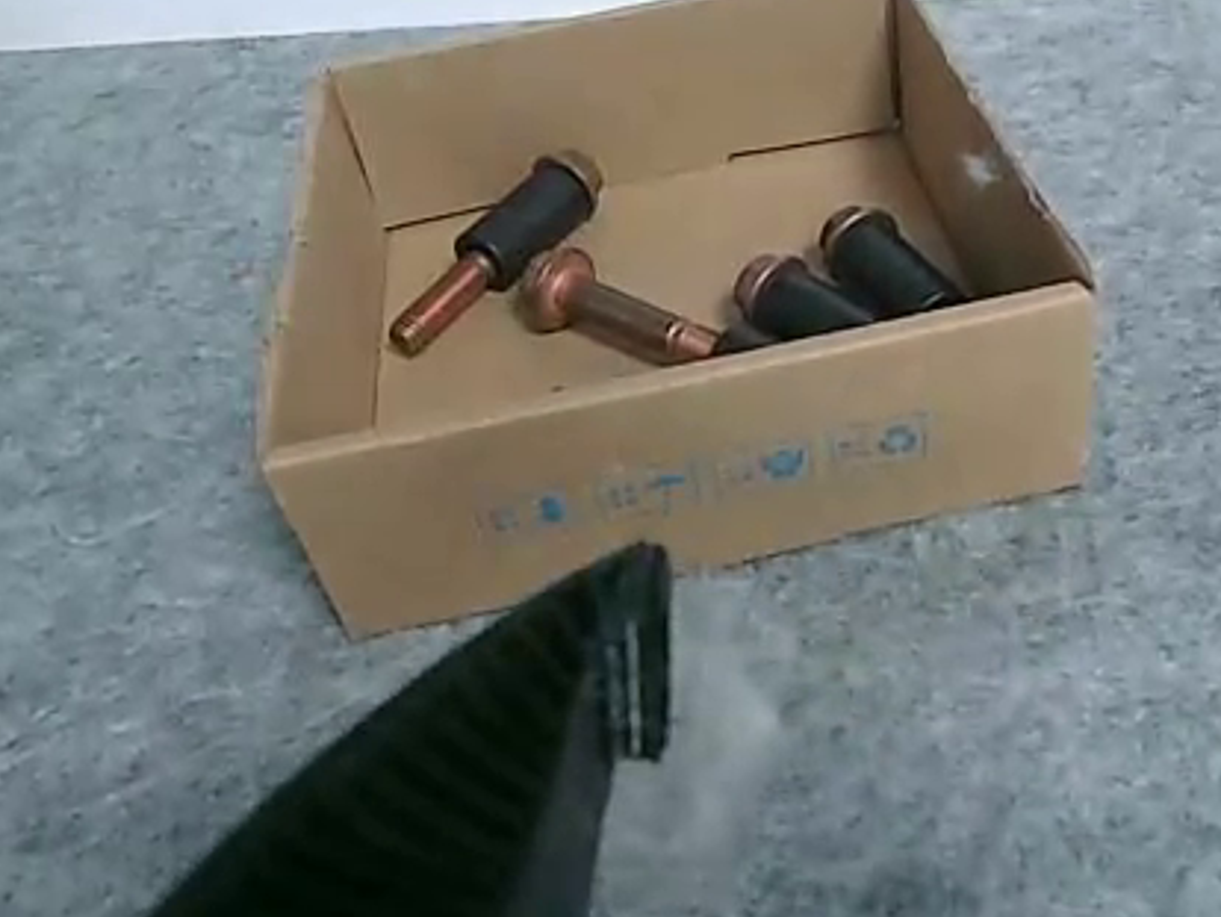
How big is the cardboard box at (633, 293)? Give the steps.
True span ≈ 15.3 cm
Opposite edges: (267, 367), (1048, 211)
Span in pixels = √((1048 − 267)² + (367 − 211)²) = 796 px
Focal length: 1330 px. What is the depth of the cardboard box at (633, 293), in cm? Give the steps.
Depth = focal length × true span ÷ span in pixels = 1330 × 15.3 ÷ 796 = 25.6 cm
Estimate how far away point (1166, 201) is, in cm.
34.3
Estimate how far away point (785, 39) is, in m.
0.356
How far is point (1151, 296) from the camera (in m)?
0.314
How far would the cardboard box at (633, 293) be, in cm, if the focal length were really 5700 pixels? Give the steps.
Depth = focal length × true span ÷ span in pixels = 5700 × 15.3 ÷ 796 = 109.6 cm
